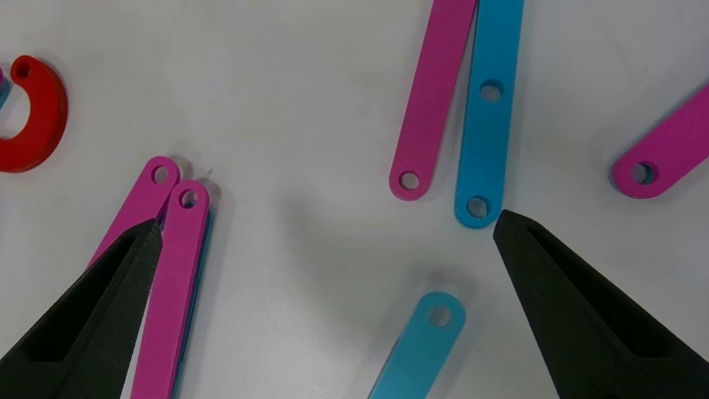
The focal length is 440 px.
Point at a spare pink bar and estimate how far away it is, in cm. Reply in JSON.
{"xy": [431, 100], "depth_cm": 18.9}
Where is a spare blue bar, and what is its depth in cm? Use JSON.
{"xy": [489, 113], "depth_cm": 18.4}
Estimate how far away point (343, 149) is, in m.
0.205
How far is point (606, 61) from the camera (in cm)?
18.2
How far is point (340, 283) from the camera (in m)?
0.201
